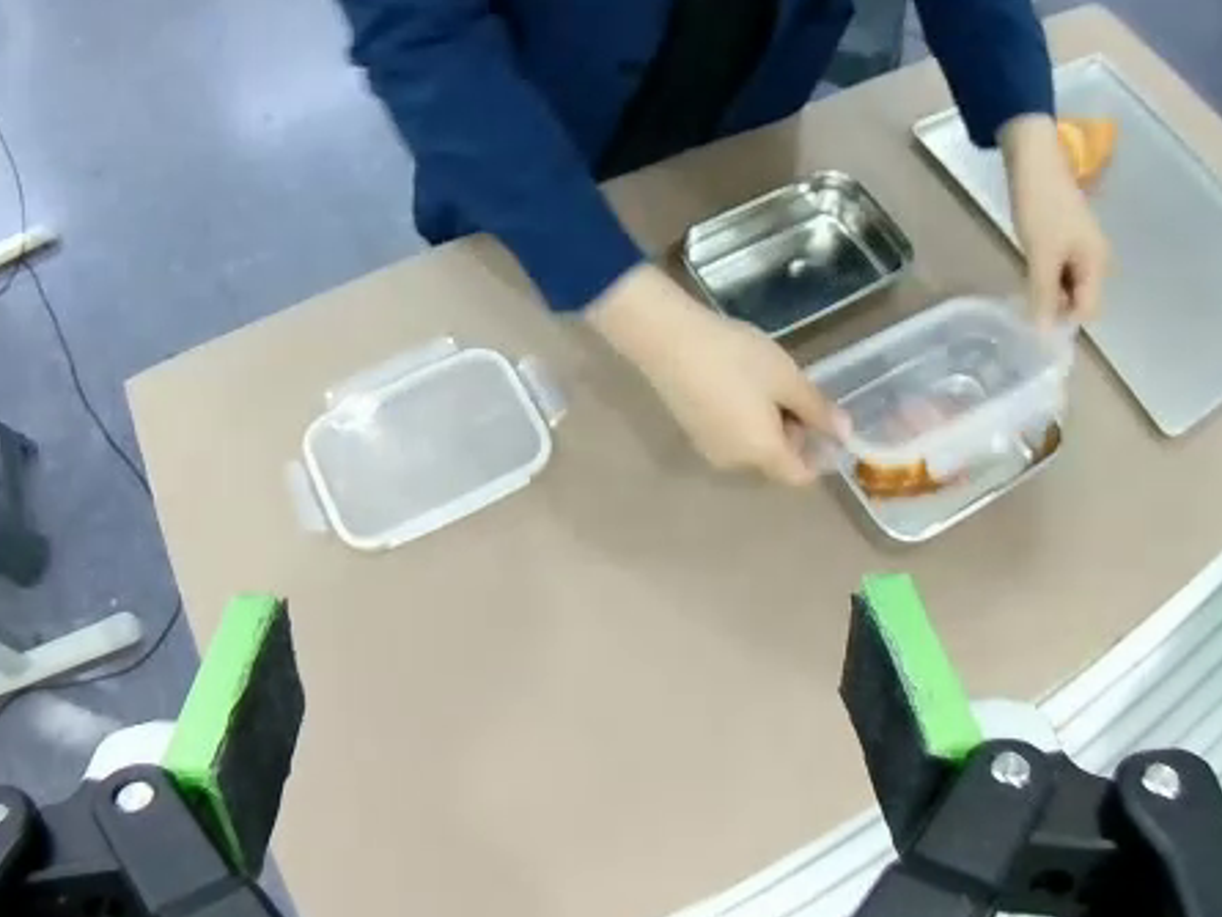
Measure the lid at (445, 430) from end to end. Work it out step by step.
True size ~ 21.1 cm
Endpoints: (315, 495), (546, 380)
Size in the image = sqrt((546 - 315)**2 + (495 - 380)**2) = 258 px
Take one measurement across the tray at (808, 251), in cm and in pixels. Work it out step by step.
True size ~ 11.7 cm
Endpoints: (767, 196), (826, 314)
Size in the image = sqrt((826 - 767)**2 + (314 - 196)**2) = 132 px
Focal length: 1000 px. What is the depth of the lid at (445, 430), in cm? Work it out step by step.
Depth = focal length * true size / size in the image = 1000 * 21.1 / 258 = 81.8 cm
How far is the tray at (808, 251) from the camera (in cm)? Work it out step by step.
Depth = focal length * true size / size in the image = 1000 * 11.7 / 132 = 88.6 cm
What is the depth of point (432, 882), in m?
0.619
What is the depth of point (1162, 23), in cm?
237.1
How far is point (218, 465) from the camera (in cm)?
79.6
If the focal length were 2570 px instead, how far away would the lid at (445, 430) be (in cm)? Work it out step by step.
Depth = focal length * true size / size in the image = 2570 * 21.1 / 258 = 210.2 cm
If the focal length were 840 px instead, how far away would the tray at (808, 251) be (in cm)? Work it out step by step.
Depth = focal length * true size / size in the image = 840 * 11.7 / 132 = 74.5 cm
